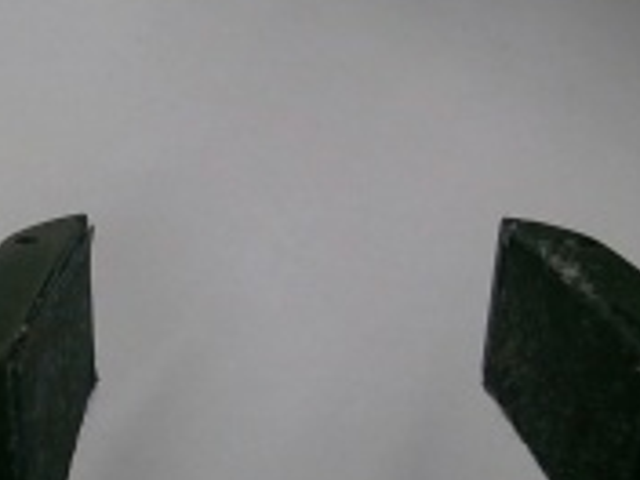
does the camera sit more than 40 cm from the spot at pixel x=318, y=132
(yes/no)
No
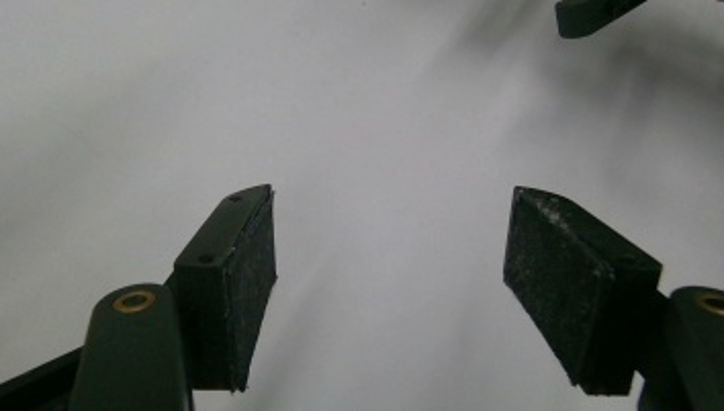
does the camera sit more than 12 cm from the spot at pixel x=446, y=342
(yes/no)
Yes
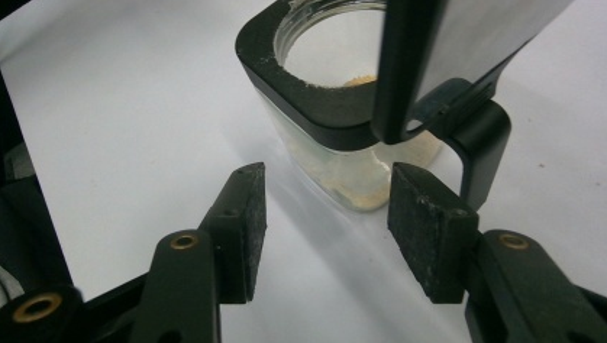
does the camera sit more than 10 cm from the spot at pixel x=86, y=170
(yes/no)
Yes
